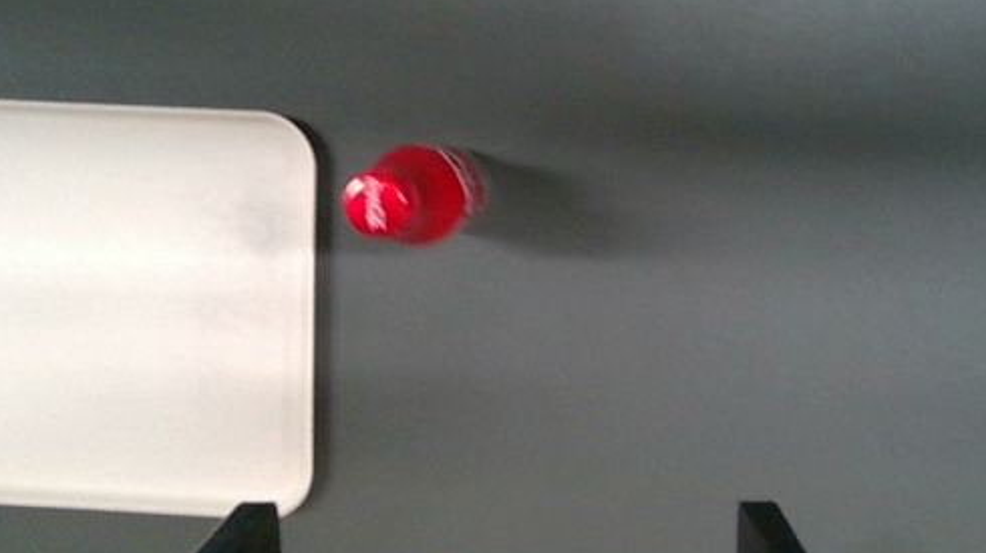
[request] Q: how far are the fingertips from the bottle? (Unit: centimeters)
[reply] 21.0 cm
